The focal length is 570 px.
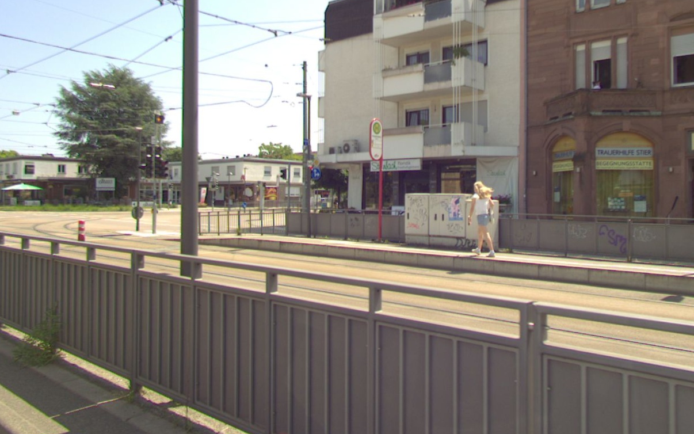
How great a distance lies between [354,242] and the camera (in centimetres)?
1459

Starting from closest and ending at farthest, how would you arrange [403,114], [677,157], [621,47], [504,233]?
[504,233], [677,157], [621,47], [403,114]

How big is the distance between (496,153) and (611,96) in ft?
18.6

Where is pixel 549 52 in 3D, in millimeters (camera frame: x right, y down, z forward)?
(8459, -6657, 23248)

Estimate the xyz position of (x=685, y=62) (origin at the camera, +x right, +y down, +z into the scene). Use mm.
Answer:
(14734, -6510, 24072)

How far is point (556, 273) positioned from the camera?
436 inches

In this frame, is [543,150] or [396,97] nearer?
[543,150]

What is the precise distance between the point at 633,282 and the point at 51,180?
85357 millimetres

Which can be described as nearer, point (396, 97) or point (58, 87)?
point (396, 97)

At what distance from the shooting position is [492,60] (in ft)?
82.4

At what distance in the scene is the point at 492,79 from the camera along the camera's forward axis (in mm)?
25132

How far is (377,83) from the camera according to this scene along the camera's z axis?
27.3m

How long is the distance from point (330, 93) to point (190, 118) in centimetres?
2918

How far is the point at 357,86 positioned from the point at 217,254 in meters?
18.2

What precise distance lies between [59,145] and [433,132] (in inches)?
2477

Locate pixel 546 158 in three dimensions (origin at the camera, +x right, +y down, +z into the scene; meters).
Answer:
(8.33, -2.38, 23.47)

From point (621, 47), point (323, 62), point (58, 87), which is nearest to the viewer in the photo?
point (621, 47)

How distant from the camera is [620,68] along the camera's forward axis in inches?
846

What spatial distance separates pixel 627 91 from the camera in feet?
67.6

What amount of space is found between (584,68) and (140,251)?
1780cm

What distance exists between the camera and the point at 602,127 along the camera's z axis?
67.9ft

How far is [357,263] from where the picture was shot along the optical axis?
42.0 ft

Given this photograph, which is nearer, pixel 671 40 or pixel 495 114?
pixel 671 40
